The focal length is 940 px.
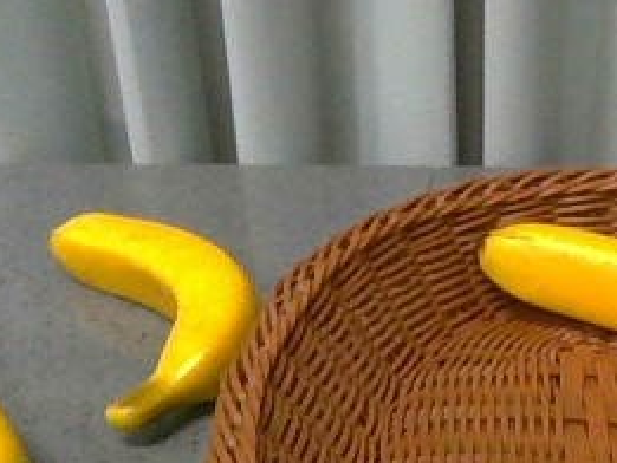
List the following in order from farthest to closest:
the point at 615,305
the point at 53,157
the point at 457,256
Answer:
the point at 53,157
the point at 457,256
the point at 615,305

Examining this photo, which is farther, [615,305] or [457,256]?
[457,256]

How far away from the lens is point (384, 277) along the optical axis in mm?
396

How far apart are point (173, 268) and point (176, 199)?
178 mm

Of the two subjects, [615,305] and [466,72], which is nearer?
[615,305]

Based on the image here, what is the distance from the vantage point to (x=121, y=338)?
0.458 metres

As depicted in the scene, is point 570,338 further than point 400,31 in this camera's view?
No

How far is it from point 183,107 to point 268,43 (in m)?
0.081

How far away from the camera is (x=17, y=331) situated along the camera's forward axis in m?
0.473

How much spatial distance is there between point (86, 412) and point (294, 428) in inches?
5.14

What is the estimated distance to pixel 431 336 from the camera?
403mm

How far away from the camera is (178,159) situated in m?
0.694

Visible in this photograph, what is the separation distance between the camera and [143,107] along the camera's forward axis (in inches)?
26.60

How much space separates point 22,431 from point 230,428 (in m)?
0.151

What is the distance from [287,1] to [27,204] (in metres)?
0.211

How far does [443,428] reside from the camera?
349mm

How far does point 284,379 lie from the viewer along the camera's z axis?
31.6cm

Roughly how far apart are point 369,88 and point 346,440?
378mm

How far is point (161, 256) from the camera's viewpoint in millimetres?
458

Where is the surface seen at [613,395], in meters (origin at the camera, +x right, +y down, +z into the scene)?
(0.120, 0.065, 0.357)

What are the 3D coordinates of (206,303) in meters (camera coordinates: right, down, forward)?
(-0.043, 0.032, 0.414)

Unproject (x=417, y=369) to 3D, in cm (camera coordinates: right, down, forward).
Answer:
(4.5, 5.7, 38.5)

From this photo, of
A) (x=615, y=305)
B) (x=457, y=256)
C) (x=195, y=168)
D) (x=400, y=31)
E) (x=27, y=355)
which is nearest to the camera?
(x=615, y=305)
